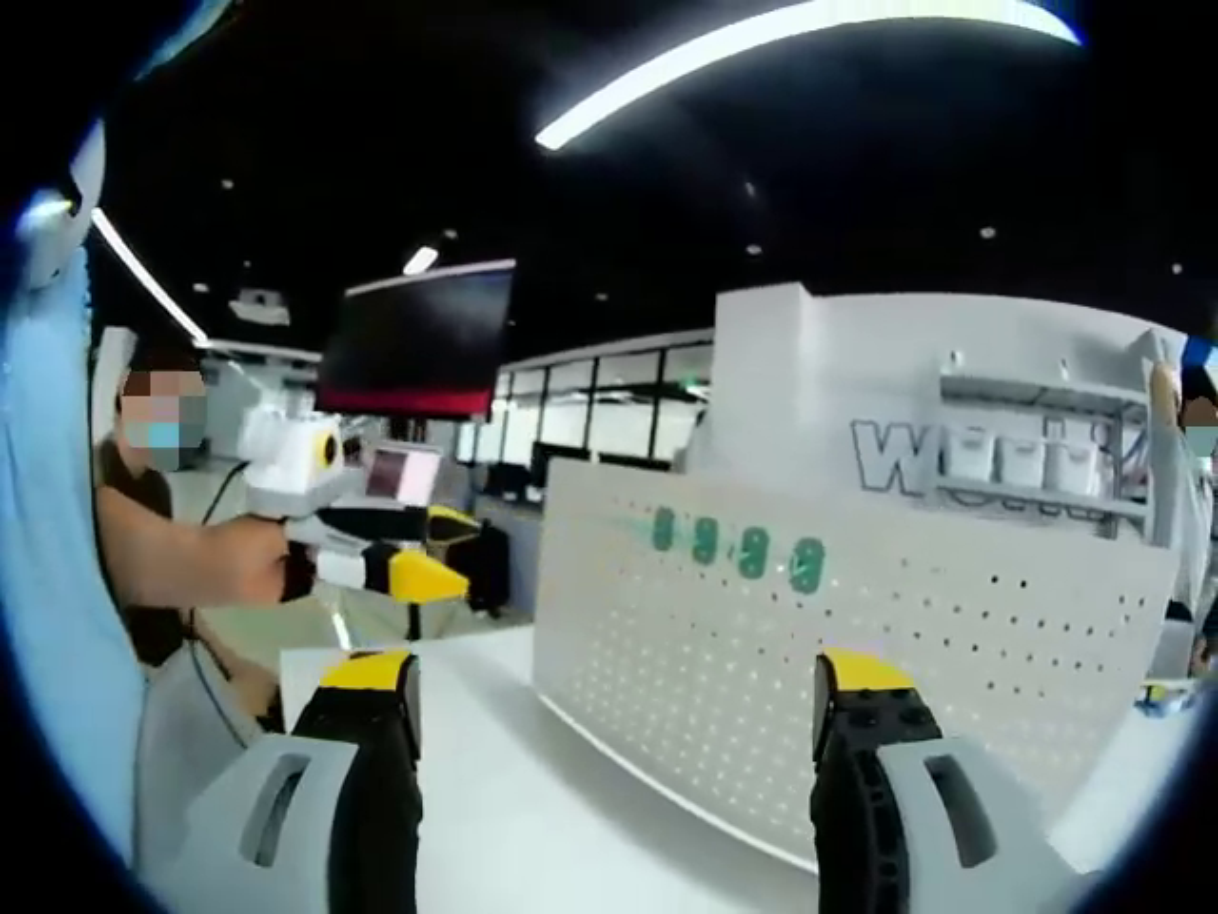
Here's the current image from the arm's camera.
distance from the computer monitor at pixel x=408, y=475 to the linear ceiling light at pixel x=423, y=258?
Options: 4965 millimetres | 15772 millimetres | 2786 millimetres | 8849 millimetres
2786 millimetres
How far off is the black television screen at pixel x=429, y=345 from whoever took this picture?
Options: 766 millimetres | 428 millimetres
766 millimetres
